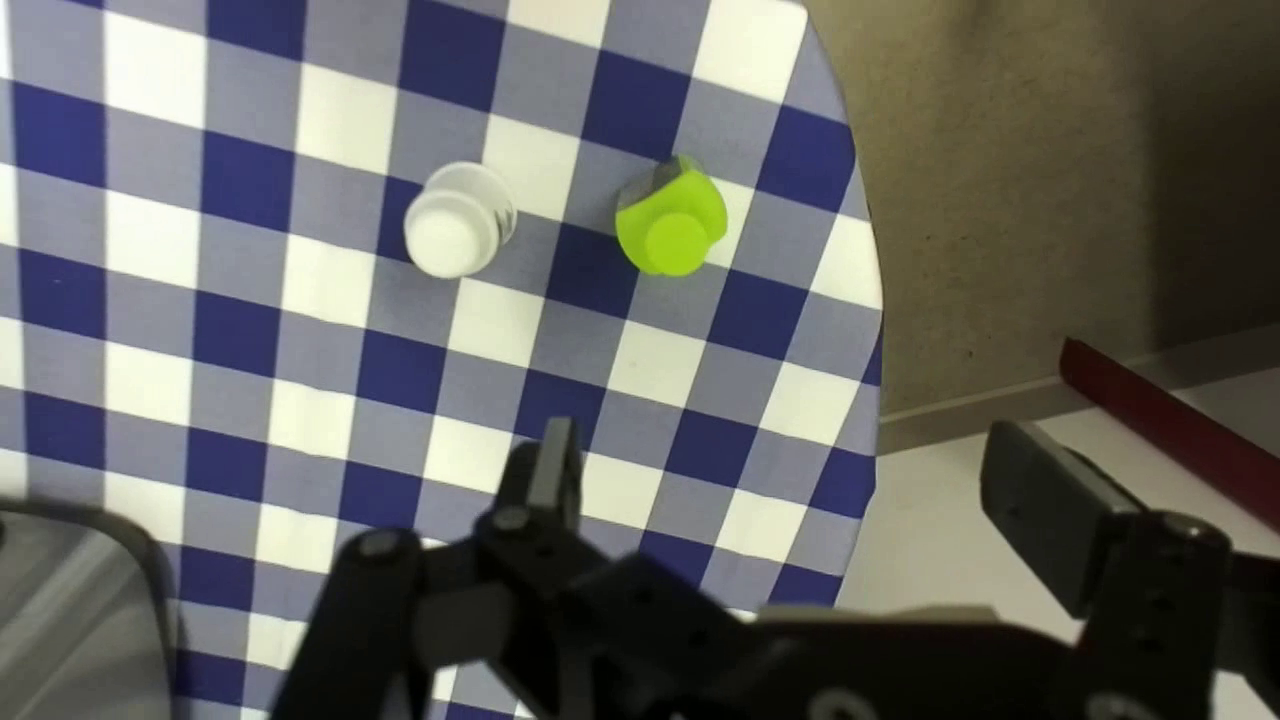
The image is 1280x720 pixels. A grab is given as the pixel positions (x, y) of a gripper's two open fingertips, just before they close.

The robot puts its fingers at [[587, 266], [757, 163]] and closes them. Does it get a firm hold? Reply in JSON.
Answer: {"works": true}

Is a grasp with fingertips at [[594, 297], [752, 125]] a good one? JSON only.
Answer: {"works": true}

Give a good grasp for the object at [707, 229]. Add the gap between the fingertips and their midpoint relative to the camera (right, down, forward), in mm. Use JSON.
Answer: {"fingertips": [[636, 161], [704, 272]], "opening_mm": 49, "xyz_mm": [12, -54, 278]}

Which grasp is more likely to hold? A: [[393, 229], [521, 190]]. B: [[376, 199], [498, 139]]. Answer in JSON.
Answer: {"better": "A", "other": "slips"}

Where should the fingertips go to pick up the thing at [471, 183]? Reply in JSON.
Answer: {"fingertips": [[416, 165], [509, 272]]}

